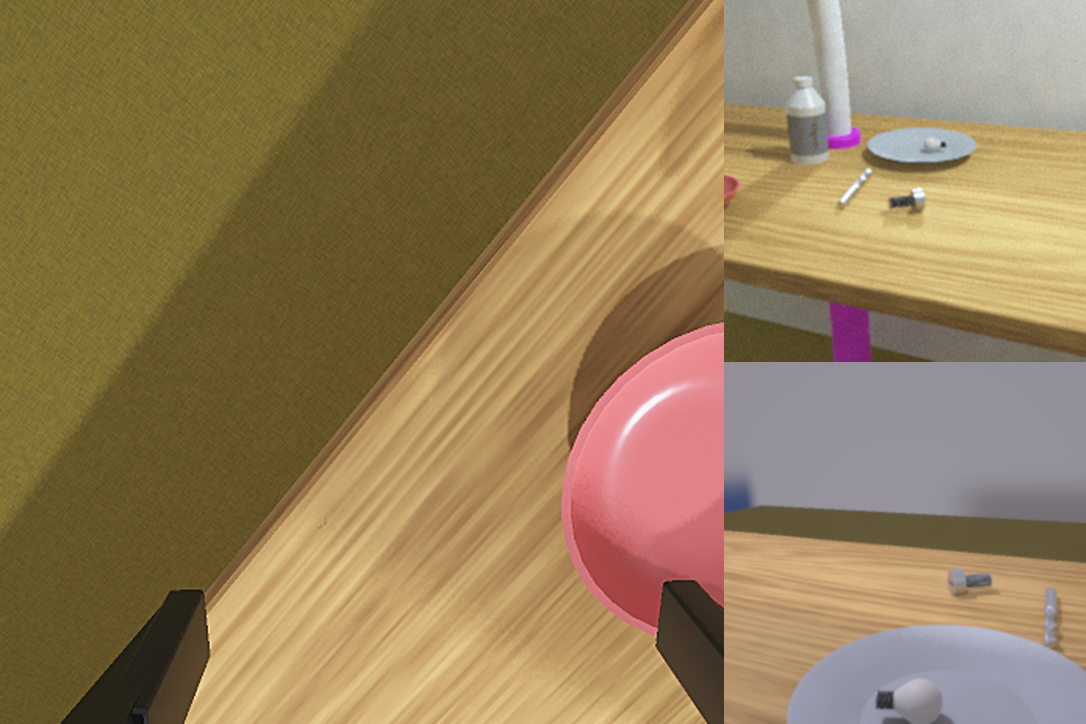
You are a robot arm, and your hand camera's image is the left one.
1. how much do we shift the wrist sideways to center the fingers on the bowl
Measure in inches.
right: 4.2 in
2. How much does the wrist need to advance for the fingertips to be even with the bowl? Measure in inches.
4.3 in
